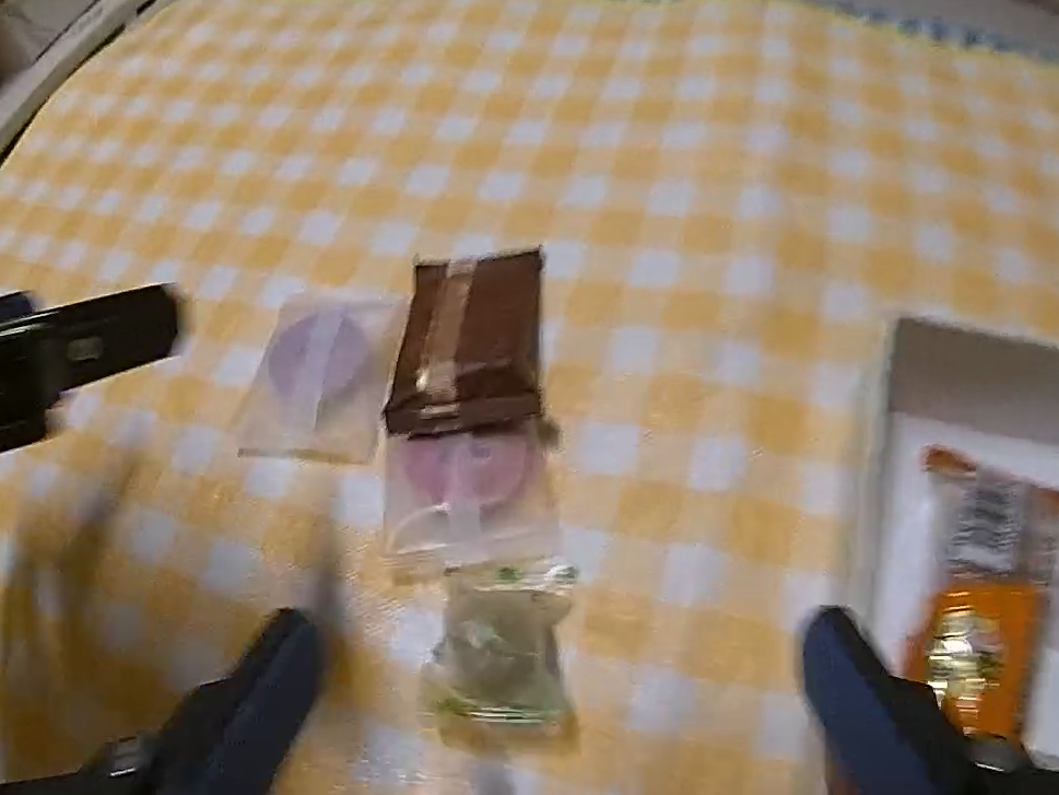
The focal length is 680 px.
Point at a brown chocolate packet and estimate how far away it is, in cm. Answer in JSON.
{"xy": [467, 357], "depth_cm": 22.0}
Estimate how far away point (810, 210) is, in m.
0.245
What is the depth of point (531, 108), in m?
0.296
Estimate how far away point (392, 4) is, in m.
0.356
